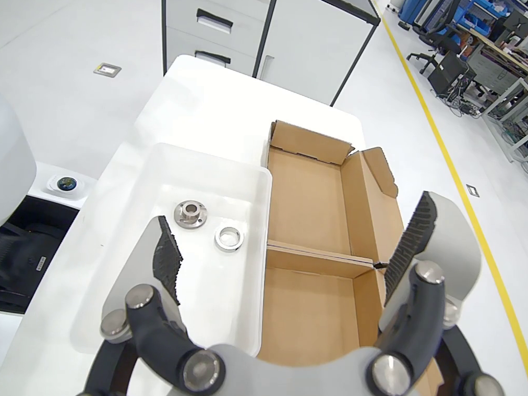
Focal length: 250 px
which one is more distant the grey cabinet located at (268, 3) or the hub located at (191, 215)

That would be the grey cabinet.

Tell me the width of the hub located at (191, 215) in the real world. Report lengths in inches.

Maybe 2.1 inches.

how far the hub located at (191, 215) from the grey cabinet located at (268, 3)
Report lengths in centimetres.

Looks like 85.6 centimetres.

